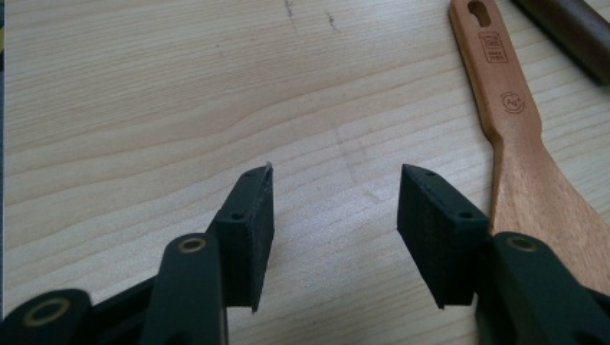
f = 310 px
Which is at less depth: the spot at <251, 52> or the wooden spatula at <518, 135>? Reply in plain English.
Out of the spot at <251, 52> and the wooden spatula at <518, 135>, closest to the camera is the wooden spatula at <518, 135>.
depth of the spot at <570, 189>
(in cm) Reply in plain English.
The z-distance from the camera to the spot at <570, 189> is 13.2 cm.
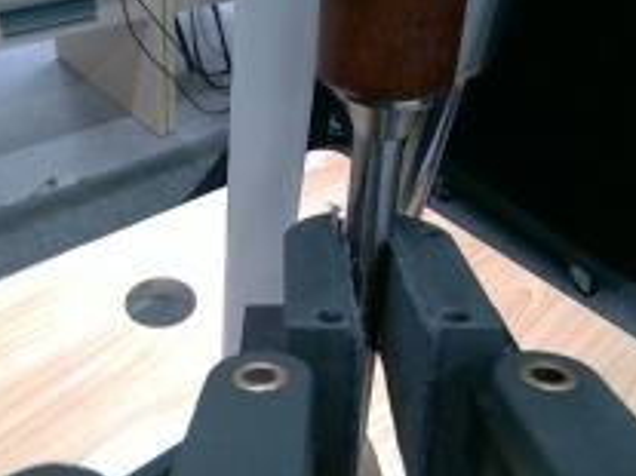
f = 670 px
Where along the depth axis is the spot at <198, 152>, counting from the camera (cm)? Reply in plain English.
Looking through the camera, the spot at <198, 152> is about 166.9 cm away.
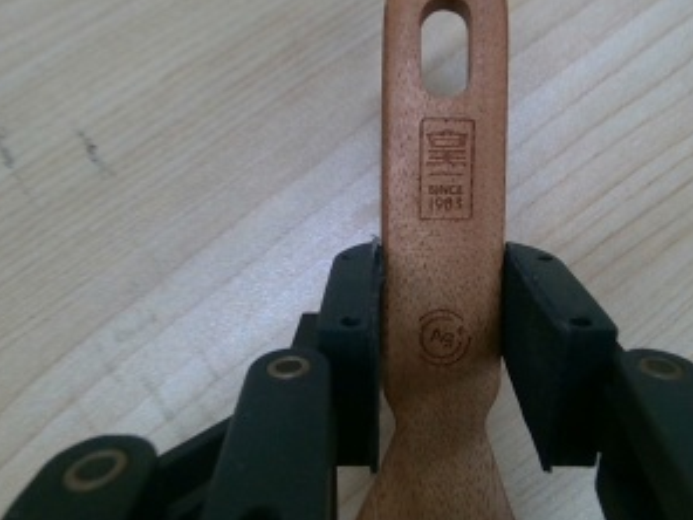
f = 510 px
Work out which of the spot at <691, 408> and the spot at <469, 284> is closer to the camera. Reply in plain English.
Of the spot at <691, 408> and the spot at <469, 284>, the lower depth value goes to the spot at <691, 408>.
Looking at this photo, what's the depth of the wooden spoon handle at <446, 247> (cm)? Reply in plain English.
The distance between the lens and the wooden spoon handle at <446, 247> is 9.3 cm.
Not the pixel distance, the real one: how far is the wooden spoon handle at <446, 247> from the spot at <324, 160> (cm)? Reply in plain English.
Measured point to point, the wooden spoon handle at <446, 247> and the spot at <324, 160> are 5.6 cm apart.
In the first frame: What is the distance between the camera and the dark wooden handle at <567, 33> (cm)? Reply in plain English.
The depth of the dark wooden handle at <567, 33> is 16.2 cm.
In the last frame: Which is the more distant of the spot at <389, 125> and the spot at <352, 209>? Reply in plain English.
Measured from the camera, the farther of the spot at <389, 125> and the spot at <352, 209> is the spot at <352, 209>.
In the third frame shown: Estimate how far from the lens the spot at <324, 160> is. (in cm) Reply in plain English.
The estimated depth of the spot at <324, 160> from the camera is 13.8 cm.
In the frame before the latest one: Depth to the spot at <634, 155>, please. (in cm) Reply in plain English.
The estimated depth of the spot at <634, 155> from the camera is 119.6 cm.
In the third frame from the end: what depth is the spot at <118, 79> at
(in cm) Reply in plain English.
The camera is separated from the spot at <118, 79> by 15.8 cm.
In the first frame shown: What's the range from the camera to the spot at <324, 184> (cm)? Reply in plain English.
From where the picture was taken, the spot at <324, 184> is about 13.9 cm away.
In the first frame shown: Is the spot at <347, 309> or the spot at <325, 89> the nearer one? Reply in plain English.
Between the spot at <347, 309> and the spot at <325, 89>, the one more in the foreground is the spot at <347, 309>.
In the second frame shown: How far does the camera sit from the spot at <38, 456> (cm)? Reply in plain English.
The spot at <38, 456> is at a depth of 36.3 cm.
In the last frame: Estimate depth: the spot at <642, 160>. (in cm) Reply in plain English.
From the lens, the spot at <642, 160> is about 12.8 cm away.
